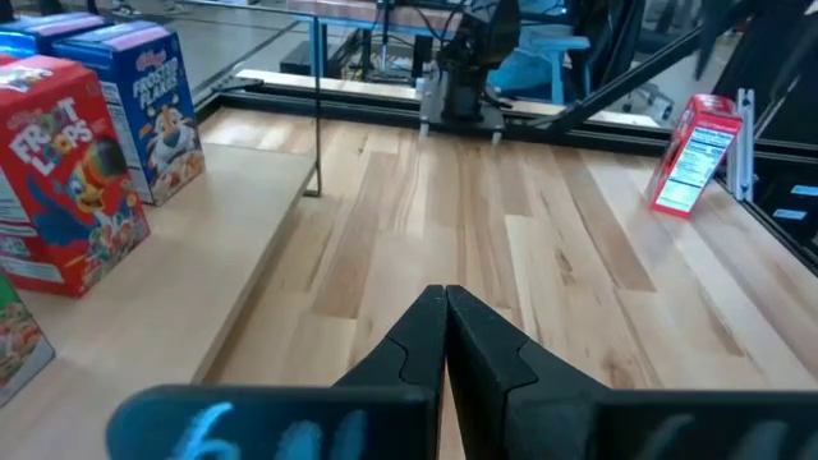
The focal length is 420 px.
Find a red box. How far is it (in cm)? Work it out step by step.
Pixel: (72, 216)
Endpoints: (74, 63), (74, 295)
Span in the image = 295 − 63 = 232 px
Real span ≈ 13.8 cm
Depth = focal length × real span ÷ span in the image = 420 × 13.8 ÷ 232 = 25.0 cm
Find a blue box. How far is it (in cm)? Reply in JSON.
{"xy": [30, 36], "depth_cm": 27.5}
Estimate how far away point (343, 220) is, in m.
0.427
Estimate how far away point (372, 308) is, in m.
0.334
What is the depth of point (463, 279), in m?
0.372
